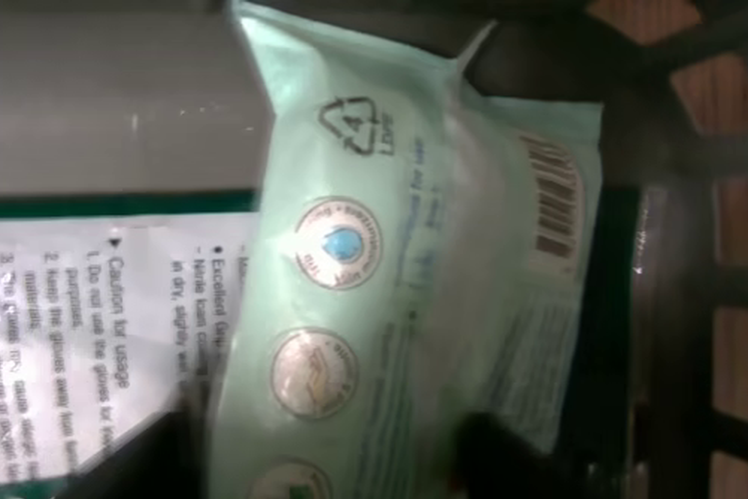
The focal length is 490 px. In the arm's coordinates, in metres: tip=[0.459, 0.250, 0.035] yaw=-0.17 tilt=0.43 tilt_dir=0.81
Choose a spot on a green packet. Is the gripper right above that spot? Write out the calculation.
Green packet: pixel (408, 329)
Going straight down, the gripper lands at: (312, 440)
Error right in the picture ≈ 0.011 m
Error up in the picture ≈ 0.025 m
Picture right, in the arm's axes = (cos(yaw), sin(yaw)) = (cos(-0.17), sin(-0.17)) = (0.986, -0.169)
Picture up, in the arm's axes = (-sin(yaw), cos(yaw)) = (0.169, 0.986)
Move = error right × picture right + error up × picture up = 0.011 × (0.986, -0.169) + 0.025 × (0.169, 0.986) = (0.015, 0.023) m
Target = tip + move = (0.459, 0.250) + (0.015, 0.023) = (0.474, 0.273) m
Distance to move = √(0.015² + 0.023²) = 0.027 m
Lined up (within 0.02 m)? 0.027 ≥ 0.02, so no
